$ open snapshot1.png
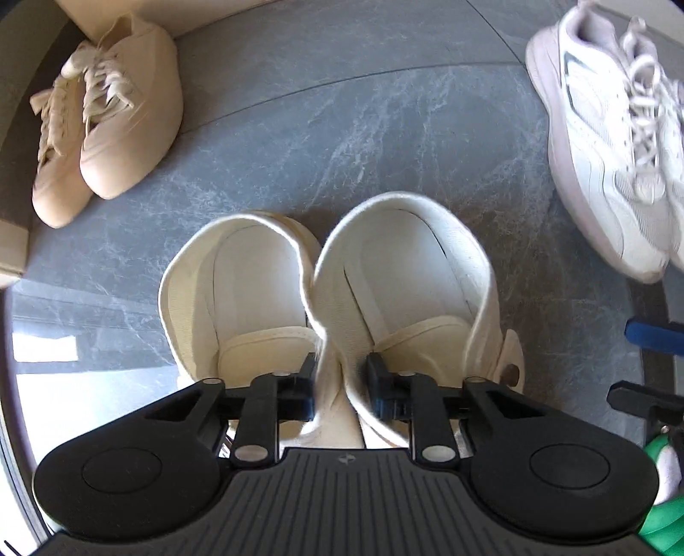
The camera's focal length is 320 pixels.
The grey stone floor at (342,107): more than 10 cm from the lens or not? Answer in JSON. {"answer": true}
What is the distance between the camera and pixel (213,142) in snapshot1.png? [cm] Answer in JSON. {"answer_cm": 24.1}
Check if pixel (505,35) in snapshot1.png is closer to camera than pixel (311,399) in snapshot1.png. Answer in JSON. {"answer": false}
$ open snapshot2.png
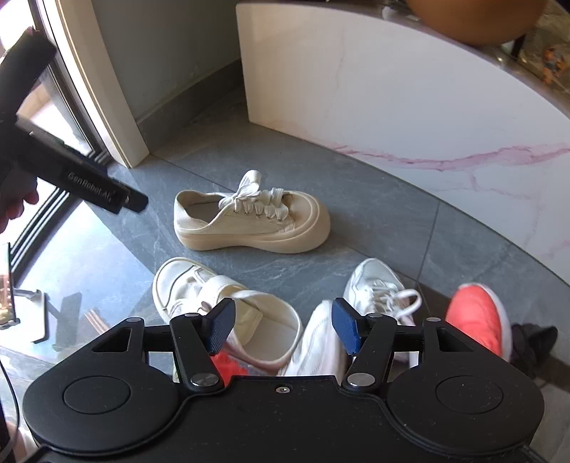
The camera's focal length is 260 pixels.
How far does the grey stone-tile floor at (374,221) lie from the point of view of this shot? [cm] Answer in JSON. {"answer_cm": 42.0}
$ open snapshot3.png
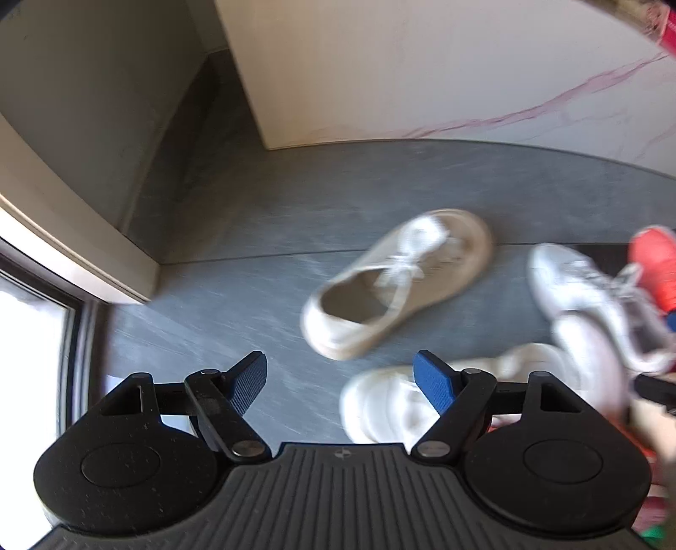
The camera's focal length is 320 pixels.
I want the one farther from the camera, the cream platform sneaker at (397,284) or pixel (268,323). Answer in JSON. {"answer": "pixel (268,323)"}
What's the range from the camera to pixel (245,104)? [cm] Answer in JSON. {"answer_cm": 55.4}
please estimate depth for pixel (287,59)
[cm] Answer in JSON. {"answer_cm": 33.9}
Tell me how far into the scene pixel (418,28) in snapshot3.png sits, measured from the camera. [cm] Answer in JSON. {"answer_cm": 28.9}
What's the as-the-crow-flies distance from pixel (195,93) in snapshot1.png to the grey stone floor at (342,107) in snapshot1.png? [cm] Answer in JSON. {"answer_cm": 15.9}
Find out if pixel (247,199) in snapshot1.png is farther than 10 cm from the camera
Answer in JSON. {"answer": true}
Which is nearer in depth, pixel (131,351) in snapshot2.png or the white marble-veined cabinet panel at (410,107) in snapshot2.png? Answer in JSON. {"answer": "pixel (131,351) in snapshot2.png"}
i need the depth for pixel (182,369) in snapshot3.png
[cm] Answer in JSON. {"answer_cm": 36.5}
